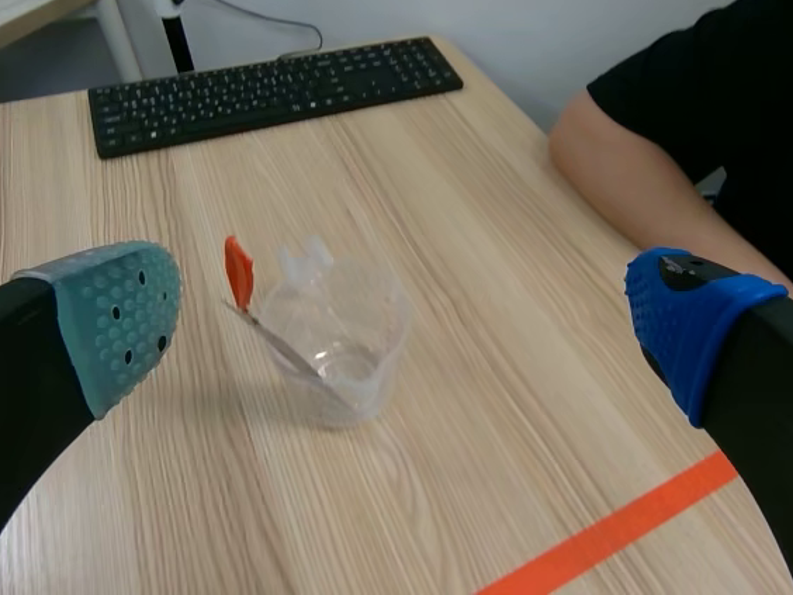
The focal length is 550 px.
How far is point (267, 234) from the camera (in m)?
0.50
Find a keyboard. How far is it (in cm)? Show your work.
Location: (265, 89)
Opposite edges: (93, 125), (445, 59)
Apparent size = √((445 − 93)² + (125 − 59)²) = 358 px
Physical size ≈ 40.8 cm
Depth = focal length × physical size / apparent size = 550 × 40.8 / 358 = 62.7 cm
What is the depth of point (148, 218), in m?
0.50
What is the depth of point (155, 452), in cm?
36.1
